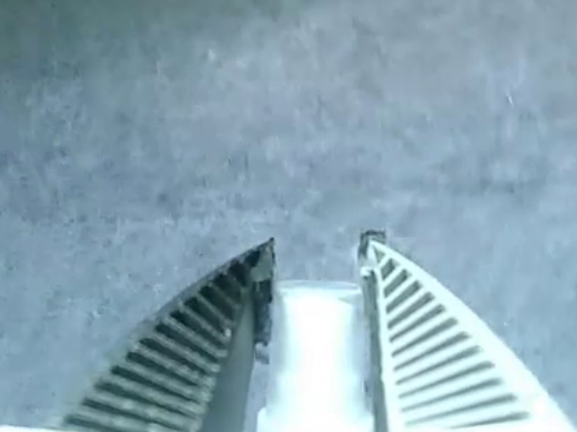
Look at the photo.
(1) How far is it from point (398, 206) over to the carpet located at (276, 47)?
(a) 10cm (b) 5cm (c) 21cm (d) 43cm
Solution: (a)
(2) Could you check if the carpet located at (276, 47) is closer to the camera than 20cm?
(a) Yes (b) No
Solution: (b)
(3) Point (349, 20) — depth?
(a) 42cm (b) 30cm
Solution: (b)
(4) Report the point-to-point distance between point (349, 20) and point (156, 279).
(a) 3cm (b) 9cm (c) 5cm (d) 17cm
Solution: (d)
